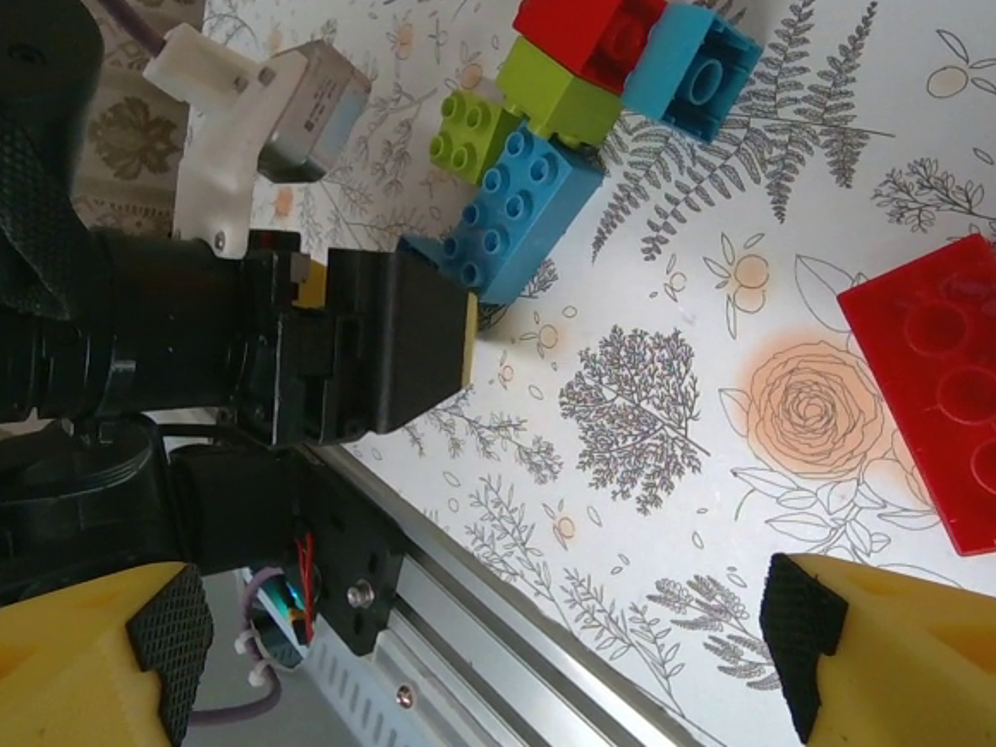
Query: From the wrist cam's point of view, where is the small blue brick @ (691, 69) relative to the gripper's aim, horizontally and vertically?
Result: right: 2.4 in, up: 2.3 in
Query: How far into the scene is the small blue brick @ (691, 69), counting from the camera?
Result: 7.5 in
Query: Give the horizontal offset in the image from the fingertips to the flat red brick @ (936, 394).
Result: right: 4.0 in
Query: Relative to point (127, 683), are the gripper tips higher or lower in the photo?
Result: higher
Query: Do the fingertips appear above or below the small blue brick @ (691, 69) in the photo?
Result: below
